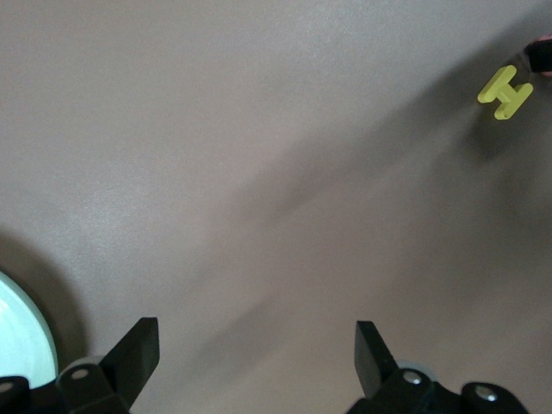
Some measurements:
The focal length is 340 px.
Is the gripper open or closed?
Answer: It's open
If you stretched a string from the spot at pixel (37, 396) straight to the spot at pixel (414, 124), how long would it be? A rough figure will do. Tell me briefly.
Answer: It comes to 0.27 meters.
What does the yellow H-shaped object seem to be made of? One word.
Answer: Plastic
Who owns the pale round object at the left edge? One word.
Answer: Unknown
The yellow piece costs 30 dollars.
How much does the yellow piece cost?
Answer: 30 dollars
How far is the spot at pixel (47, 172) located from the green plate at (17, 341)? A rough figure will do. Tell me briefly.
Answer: approx 0.13 meters
